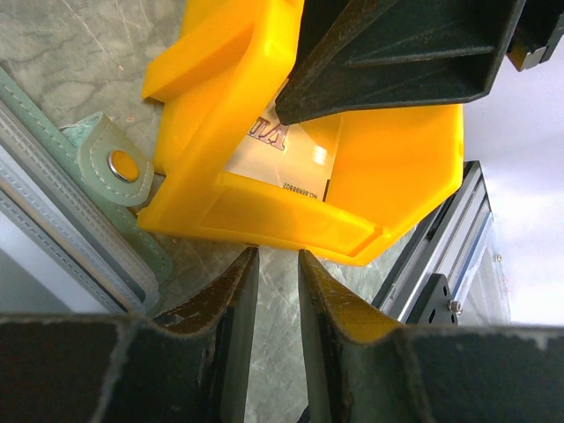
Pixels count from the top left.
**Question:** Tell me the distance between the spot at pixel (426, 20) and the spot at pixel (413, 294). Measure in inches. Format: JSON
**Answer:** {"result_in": 9.2}

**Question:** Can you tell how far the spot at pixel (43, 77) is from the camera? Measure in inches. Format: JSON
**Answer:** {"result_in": 4.3}

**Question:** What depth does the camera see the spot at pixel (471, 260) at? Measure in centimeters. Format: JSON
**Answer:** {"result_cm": 39.2}

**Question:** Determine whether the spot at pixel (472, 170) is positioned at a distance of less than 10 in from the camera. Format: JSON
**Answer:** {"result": false}

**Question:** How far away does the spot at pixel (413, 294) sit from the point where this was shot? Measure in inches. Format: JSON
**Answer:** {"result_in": 11.5}

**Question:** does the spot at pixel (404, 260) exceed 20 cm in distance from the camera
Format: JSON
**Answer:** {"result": true}

